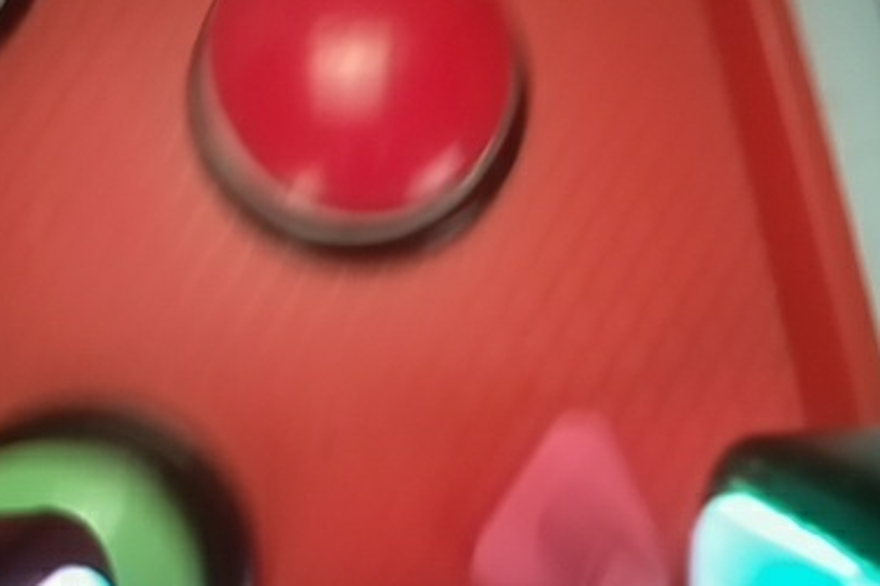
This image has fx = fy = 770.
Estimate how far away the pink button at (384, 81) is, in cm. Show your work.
True size ≈ 7.8 cm
Edges: (194, 81), (519, 81)
Size in the image = 519 - 194 = 325 px
Depth = focal length * true size / size in the image = 770 * 7.8 / 325 = 18.5 cm
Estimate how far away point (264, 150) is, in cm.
17.6
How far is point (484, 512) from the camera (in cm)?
20.4
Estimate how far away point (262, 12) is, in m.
0.175
